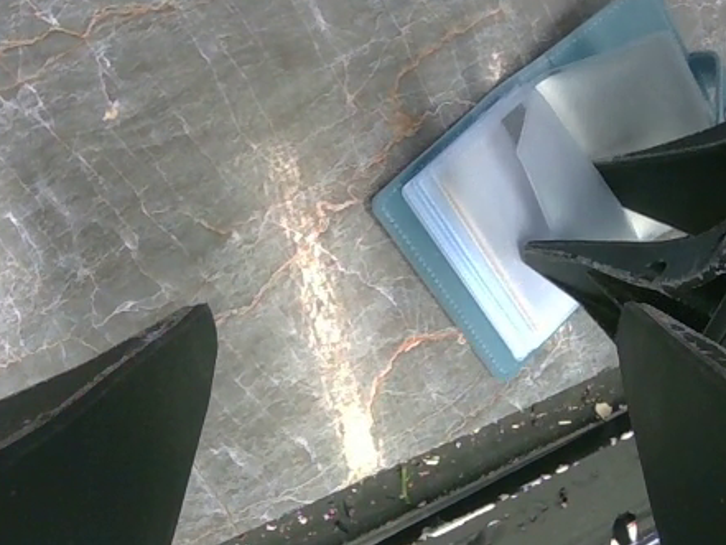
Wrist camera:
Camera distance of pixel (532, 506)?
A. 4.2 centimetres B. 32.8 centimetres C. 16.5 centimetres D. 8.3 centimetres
B
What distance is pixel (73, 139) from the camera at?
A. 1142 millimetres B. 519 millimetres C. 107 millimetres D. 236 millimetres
D
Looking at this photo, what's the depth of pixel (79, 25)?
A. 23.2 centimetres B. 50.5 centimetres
A
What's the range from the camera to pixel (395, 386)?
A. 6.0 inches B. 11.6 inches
B
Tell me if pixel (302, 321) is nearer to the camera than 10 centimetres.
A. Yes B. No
B
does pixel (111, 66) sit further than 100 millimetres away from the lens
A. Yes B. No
A
